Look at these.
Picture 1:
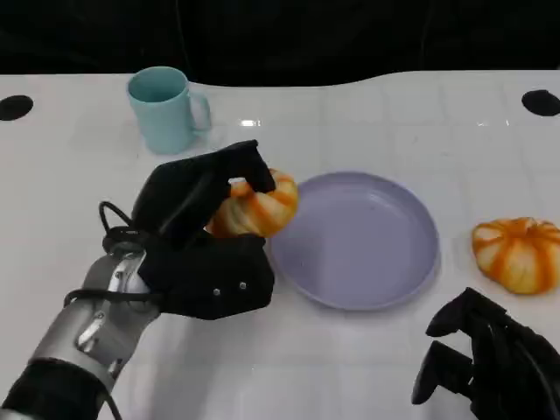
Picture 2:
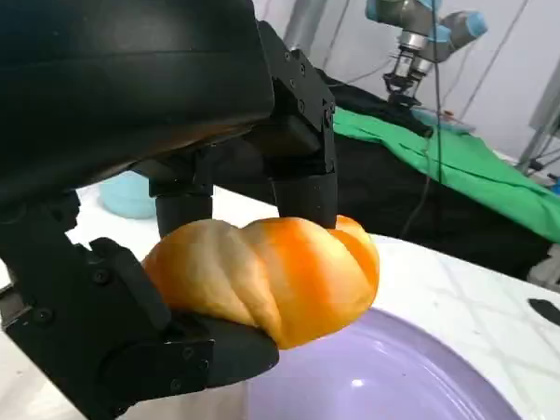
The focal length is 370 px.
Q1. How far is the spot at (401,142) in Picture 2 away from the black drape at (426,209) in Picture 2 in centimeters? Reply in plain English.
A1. 13.8 cm or so.

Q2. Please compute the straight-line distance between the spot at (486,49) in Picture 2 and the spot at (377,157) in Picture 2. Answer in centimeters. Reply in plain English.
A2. Around 151.3 cm, point to point.

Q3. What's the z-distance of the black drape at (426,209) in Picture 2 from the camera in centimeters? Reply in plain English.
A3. 70.4 cm.

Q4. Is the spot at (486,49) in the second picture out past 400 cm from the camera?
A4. no

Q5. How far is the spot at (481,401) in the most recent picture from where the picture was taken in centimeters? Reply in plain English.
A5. The spot at (481,401) in the most recent picture sits about 26.2 cm away.

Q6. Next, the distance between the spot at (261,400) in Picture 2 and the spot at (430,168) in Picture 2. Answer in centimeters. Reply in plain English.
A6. Close to 58.5 cm.

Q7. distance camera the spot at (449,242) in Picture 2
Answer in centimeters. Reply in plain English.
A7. It's 71.9 cm away.

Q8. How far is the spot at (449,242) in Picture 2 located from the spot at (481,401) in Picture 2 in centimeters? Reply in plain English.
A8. My estimate is 50.0 cm.

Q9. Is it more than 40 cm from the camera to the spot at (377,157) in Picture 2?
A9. yes

